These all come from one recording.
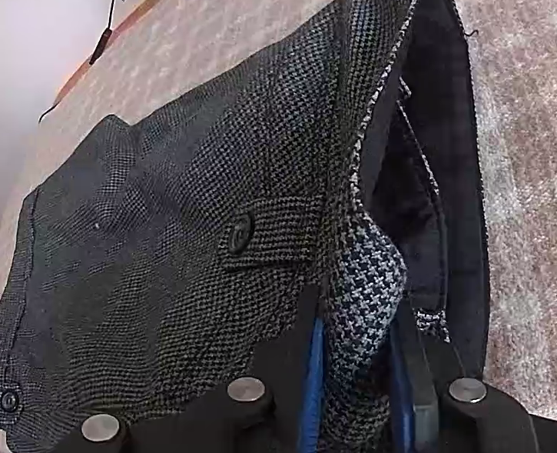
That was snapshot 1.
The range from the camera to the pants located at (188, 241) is 20.8 centimetres.
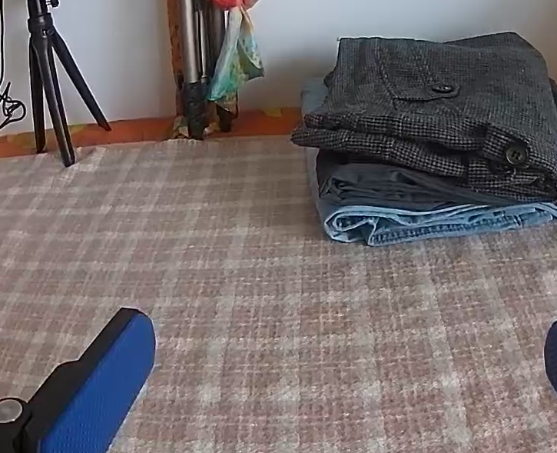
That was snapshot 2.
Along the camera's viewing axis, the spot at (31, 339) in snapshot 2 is 32.3 centimetres out.
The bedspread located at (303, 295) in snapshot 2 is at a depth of 33.7 centimetres.
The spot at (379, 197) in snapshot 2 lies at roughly 34.9 centimetres from the camera.
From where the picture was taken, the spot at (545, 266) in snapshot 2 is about 32.5 centimetres away.
